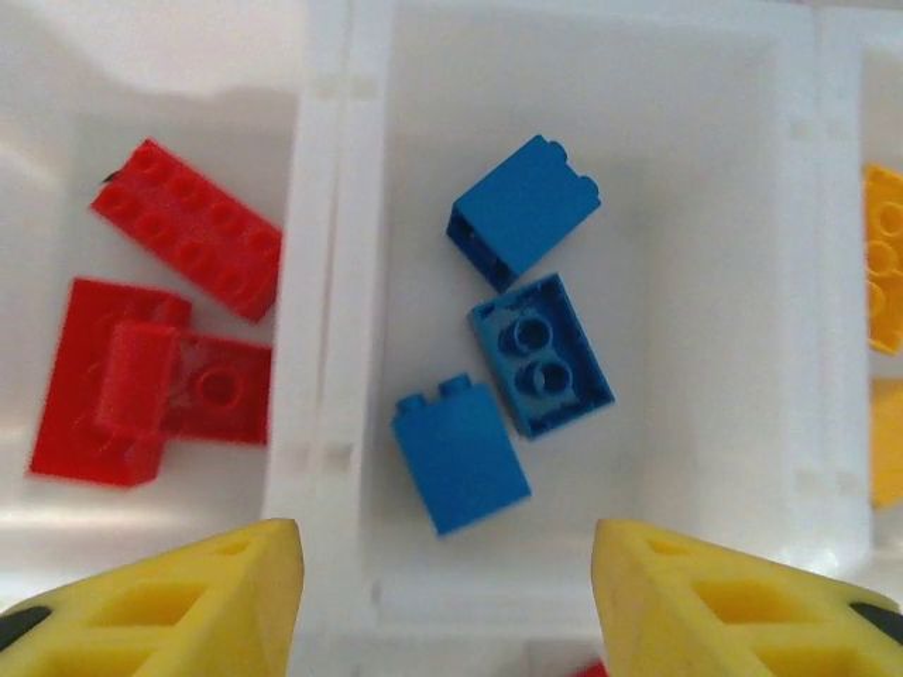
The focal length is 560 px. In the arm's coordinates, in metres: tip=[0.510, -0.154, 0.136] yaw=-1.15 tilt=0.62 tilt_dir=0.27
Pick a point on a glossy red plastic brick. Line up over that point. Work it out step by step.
Glossy red plastic brick: pixel (158, 200)
Where the gripper would land: (421, 496)
Gap right in the image ≈ -0.086 m
Gap up in the image ≈ 0.096 m
Image right, in the arm's axes = (cos(yaw), sin(yaw)) = (cos(-1.15), sin(-1.15)) = (0.408, -0.913)
Image up, in the arm's axes = (-sin(yaw), cos(yaw)) = (0.913, 0.408)
Move = gap right * image right + gap up * image up = -0.086 * (0.408, -0.913) + 0.096 * (0.913, 0.408) = (0.053, 0.118) m
New position = tip + move = (0.510, -0.154) + (0.053, 0.118) = (0.563, -0.036) m
Length of the move = sqrt(0.053^2 + 0.118^2) = 0.129 m
Lined up before the move (within 0.02 m)? 0.129 >= 0.02, so no
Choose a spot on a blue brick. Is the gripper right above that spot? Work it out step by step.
Blue brick: pixel (531, 200)
Where the gripper would land: (421, 496)
Gap right in the image ≈ 0.036 m
Gap up in the image ≈ 0.092 m
Image right, in the arm's axes = (cos(yaw), sin(yaw)) = (cos(-1.15), sin(-1.15)) = (0.408, -0.913)
Image up, in the arm's axes = (-sin(yaw), cos(yaw)) = (0.913, 0.408)
Move = gap right * image right + gap up * image up = 0.036 * (0.408, -0.913) + 0.092 * (0.913, 0.408) = (0.099, 0.005) m
New position = tip + move = (0.510, -0.154) + (0.099, 0.005) = (0.609, -0.149) m
Length of the move = sqrt(0.099^2 + 0.005^2) = 0.099 m
Lined up (within 0.02 m)? 0.099 >= 0.02, so no
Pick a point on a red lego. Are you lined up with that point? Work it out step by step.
Red lego: pixel (177, 381)
Where the gripper would land: (421, 496)
Gap right in the image ≈ -0.072 m
Gap up in the image ≈ 0.035 m
Image right, in the arm's axes = (cos(yaw), sin(yaw)) = (cos(-1.15), sin(-1.15)) = (0.408, -0.913)
Image up, in the arm's axes = (-sin(yaw), cos(yaw)) = (0.913, 0.408)
Move = gap right * image right + gap up * image up = -0.072 * (0.408, -0.913) + 0.035 * (0.913, 0.408) = (0.003, 0.080) m
New position = tip + move = (0.510, -0.154) + (0.003, 0.080) = (0.513, -0.074) m
Length of the move = sqrt(0.003^2 + 0.080^2) = 0.080 m
Lined up (within 0.02 m)? 0.080 >= 0.02, so no
